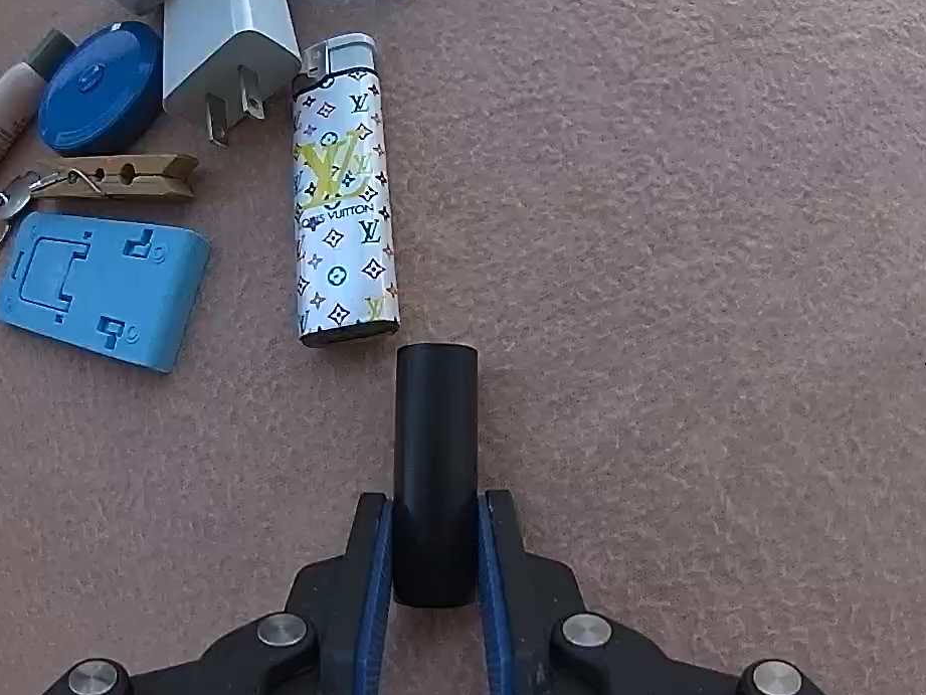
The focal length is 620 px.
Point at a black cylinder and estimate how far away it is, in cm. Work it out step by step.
Position in the image: (435, 438)
Edge pixels: (433, 608), (439, 342)
Apparent size = √((439 − 433)² + (608 − 342)²) = 266 px
Real size ≈ 5.3 cm
Distance = focal length × real size / apparent size = 620 × 5.3 / 266 = 12.4 cm
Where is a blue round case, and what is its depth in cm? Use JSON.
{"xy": [98, 89], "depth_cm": 15.8}
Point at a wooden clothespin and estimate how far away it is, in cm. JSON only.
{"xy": [125, 176], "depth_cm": 15.2}
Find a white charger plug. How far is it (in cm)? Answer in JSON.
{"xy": [225, 29], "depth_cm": 13.1}
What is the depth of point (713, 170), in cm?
13.2
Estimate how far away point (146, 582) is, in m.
0.14
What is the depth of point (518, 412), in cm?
12.9
